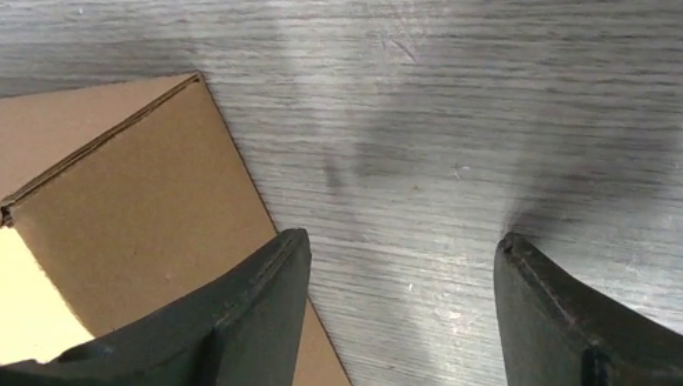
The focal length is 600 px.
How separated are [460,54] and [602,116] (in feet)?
0.104

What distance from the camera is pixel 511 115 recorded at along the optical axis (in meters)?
0.125

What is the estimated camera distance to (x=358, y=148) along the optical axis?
0.497 ft

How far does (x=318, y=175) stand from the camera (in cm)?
16.4

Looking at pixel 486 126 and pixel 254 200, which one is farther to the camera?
pixel 254 200

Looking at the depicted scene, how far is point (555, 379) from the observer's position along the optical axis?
3.30 inches

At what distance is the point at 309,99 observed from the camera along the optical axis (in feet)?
0.491

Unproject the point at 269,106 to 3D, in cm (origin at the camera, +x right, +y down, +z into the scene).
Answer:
(-1.8, -2.3, 15.7)

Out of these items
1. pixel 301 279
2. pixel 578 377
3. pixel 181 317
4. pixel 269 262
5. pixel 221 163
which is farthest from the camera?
pixel 221 163

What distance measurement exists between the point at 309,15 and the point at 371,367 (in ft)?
0.417

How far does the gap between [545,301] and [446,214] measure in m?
0.058

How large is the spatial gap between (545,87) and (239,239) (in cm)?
9.6

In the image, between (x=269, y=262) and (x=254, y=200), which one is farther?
(x=254, y=200)

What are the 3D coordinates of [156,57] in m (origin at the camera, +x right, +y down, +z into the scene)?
(-0.049, -0.037, 0.166)

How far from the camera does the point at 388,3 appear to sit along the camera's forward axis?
123mm

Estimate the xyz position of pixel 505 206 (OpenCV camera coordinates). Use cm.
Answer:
(3.9, 0.3, 14.0)

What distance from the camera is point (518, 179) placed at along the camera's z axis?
134mm

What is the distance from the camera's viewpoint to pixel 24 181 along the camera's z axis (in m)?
0.127

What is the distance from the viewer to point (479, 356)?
0.588ft

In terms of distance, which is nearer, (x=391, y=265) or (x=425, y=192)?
(x=425, y=192)

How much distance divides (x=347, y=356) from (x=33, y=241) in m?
0.118

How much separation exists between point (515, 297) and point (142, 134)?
93 millimetres

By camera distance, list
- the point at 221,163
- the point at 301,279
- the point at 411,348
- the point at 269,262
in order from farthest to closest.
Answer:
1. the point at 411,348
2. the point at 221,163
3. the point at 301,279
4. the point at 269,262
